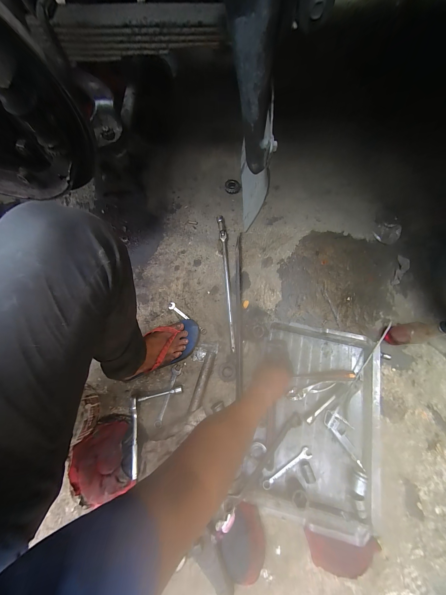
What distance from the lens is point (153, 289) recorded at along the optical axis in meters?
0.676

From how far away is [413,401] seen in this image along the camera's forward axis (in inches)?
22.18

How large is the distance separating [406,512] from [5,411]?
0.847 metres

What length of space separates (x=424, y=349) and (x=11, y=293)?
920mm

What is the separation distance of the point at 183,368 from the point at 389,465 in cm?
60.8

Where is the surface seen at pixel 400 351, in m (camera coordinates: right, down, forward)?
(0.532, 0.162, 0.601)

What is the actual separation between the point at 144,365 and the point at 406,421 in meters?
0.739

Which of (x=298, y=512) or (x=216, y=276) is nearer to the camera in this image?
(x=298, y=512)

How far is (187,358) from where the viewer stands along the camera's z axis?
610 millimetres

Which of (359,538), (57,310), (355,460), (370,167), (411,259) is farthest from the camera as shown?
(370,167)

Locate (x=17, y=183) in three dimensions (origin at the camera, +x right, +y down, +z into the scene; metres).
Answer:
(-0.435, -0.241, 0.424)

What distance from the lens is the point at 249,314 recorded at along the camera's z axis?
65.1 centimetres

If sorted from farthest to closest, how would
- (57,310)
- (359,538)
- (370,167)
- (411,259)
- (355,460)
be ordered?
(370,167)
(411,259)
(355,460)
(359,538)
(57,310)

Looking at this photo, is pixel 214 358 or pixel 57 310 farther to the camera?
pixel 214 358

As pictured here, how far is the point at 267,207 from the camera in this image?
0.754 m

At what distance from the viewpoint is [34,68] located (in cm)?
28.5

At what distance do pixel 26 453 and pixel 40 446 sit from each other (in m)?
0.015

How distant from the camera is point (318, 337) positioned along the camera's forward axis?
61.2 centimetres

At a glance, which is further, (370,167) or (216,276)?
(370,167)

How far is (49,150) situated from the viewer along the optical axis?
1.175 ft

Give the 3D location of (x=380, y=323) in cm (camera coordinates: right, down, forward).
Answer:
(49.4, 8.2, 62.9)

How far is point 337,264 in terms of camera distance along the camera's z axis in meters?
0.688

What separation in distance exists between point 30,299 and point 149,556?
0.248 meters
